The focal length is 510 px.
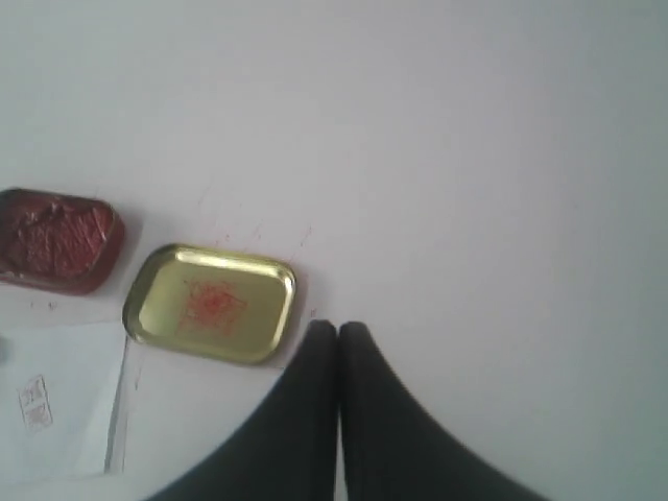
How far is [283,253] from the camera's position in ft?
1.466

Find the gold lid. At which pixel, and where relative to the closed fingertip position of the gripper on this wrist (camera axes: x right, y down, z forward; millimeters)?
(211, 302), offset (-100, 31, 306)

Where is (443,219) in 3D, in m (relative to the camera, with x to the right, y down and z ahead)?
(0.096, -0.006, 0.446)

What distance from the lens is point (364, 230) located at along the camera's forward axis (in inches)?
17.70

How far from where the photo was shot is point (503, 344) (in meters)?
0.384

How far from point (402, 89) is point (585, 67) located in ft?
0.592

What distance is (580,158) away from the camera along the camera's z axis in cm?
46.2

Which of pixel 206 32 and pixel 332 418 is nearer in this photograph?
pixel 332 418

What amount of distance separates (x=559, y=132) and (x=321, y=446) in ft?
1.541

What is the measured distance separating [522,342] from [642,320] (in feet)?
0.290

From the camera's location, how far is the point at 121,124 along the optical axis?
0.550m

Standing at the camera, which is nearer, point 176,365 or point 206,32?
point 176,365

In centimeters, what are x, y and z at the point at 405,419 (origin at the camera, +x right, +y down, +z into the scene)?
(1.1, 2.8, 7.5)

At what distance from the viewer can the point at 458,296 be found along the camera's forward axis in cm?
40.8

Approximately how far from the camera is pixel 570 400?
359 millimetres

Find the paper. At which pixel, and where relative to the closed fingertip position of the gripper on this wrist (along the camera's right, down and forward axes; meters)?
(57, 397), offset (-0.212, 0.100, 0.282)

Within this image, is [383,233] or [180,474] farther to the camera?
[383,233]

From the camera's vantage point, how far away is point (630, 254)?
1.344ft

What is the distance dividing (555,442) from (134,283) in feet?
1.126
